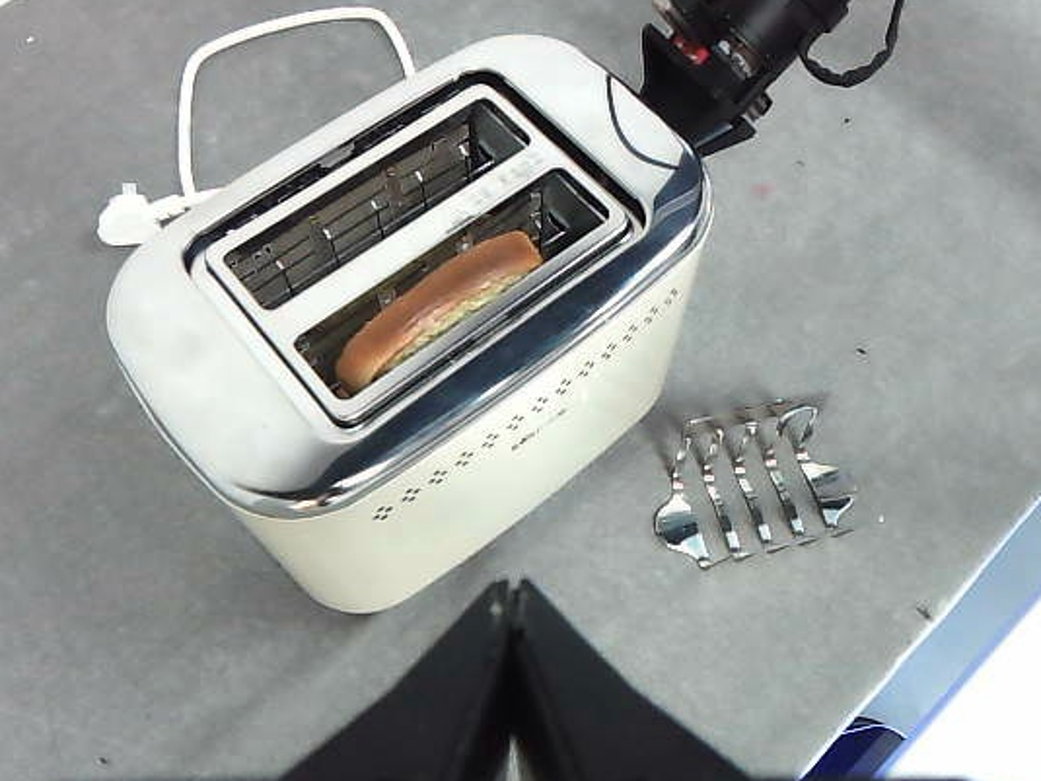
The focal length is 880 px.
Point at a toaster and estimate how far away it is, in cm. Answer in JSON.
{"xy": [376, 485], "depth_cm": 33.0}
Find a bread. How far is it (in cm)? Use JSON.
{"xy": [467, 281], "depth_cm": 34.8}
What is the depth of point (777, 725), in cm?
45.7
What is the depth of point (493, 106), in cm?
39.9
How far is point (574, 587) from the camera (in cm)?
49.0
